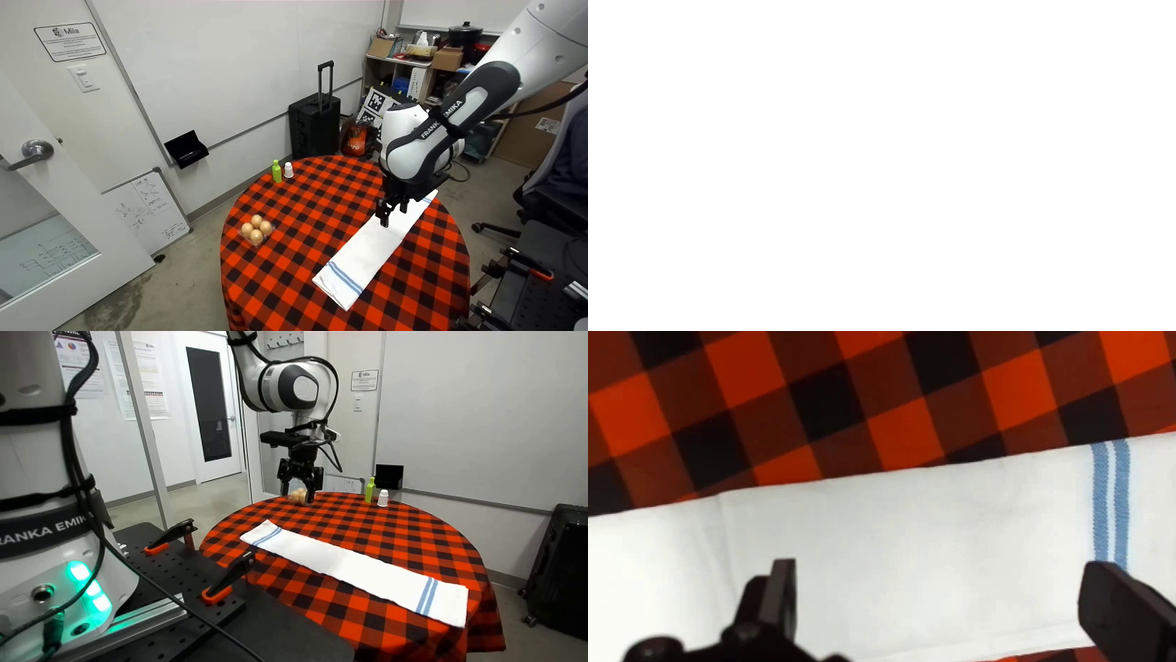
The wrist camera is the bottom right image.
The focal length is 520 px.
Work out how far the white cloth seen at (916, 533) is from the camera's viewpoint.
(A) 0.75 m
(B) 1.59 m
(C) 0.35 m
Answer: C
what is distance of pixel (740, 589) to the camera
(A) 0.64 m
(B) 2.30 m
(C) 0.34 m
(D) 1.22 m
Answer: C
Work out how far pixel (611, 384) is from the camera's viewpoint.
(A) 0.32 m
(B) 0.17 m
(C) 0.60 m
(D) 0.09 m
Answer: A
